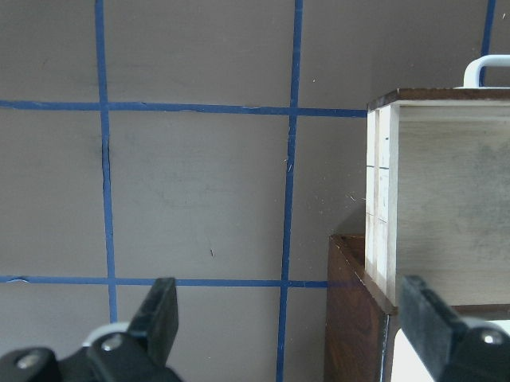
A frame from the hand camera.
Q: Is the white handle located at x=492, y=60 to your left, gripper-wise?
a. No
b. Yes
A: a
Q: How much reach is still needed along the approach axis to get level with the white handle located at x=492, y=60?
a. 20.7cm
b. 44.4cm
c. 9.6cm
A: a
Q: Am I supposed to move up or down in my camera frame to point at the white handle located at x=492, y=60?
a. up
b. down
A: a
